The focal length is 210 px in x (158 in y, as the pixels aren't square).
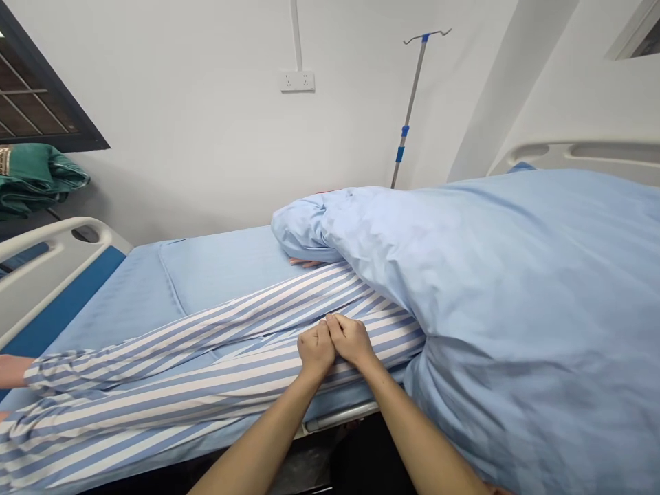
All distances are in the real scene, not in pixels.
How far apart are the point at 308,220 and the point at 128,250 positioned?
896 millimetres

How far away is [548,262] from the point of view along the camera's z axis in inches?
11.35

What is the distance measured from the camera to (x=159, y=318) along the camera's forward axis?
0.580 m

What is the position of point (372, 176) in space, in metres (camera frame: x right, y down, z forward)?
(0.276, -0.624, 1.435)

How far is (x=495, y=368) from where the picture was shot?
0.256 metres

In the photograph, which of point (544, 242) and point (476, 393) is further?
point (544, 242)

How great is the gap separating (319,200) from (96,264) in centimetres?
86.9

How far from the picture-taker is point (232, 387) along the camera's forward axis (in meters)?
0.349

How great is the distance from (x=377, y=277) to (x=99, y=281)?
0.961m

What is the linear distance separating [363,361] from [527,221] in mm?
386

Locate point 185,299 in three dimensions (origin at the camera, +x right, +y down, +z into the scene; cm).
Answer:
(-46.4, 22.1, 65.1)

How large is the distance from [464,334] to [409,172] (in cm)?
137.5

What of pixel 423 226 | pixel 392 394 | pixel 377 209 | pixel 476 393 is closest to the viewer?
pixel 476 393

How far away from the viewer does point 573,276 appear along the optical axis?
271 millimetres

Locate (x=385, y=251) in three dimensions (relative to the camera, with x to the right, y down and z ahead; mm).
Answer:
(98, 9, 390)

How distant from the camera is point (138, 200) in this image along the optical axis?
120.6cm

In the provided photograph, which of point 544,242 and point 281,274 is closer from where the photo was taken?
point 544,242

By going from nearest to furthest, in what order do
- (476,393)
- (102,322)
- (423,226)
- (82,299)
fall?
1. (476,393)
2. (423,226)
3. (102,322)
4. (82,299)

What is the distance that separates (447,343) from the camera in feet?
0.987

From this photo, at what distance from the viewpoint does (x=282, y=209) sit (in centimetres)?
72.6

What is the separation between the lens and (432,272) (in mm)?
320

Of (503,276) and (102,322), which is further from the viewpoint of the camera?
(102,322)

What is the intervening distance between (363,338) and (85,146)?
1.611 m
